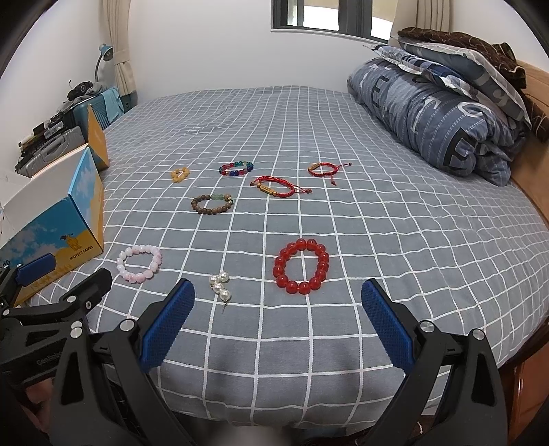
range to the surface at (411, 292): 212 millimetres.
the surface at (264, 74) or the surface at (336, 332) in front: The surface at (336, 332).
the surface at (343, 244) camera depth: 275 millimetres.
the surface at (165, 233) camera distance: 279 millimetres.
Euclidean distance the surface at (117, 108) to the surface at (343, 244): 1522 millimetres.
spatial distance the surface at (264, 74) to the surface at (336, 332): 1289 millimetres.
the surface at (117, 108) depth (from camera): 916 millimetres.
